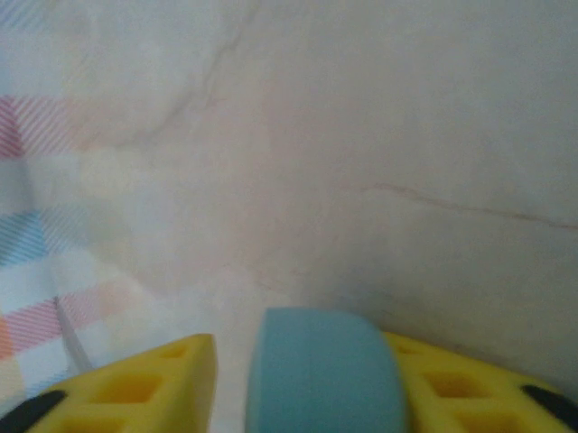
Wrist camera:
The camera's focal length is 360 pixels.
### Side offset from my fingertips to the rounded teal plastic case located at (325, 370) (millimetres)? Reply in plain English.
Just about 6 millimetres to the right.

